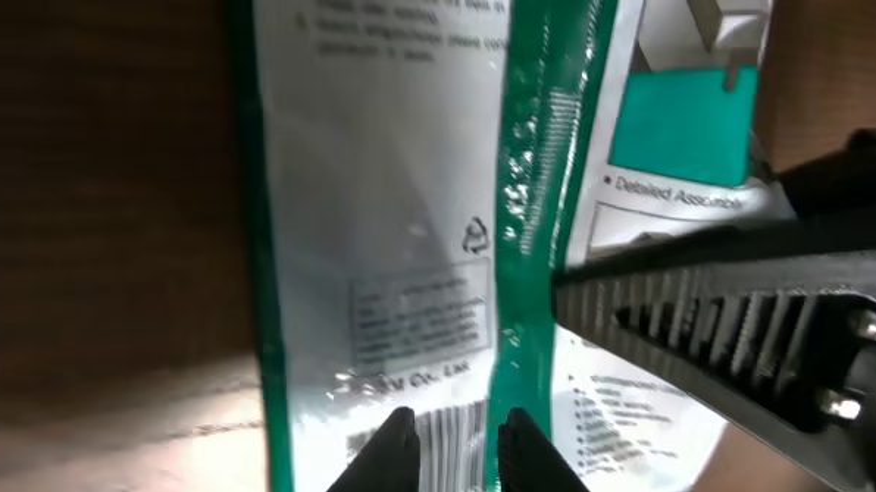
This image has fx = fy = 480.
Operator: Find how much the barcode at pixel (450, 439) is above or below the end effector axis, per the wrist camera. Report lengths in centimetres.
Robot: Estimate: 2.1 centimetres down.
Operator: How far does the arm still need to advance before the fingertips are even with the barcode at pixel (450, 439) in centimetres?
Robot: Around 1.8 centimetres to go.
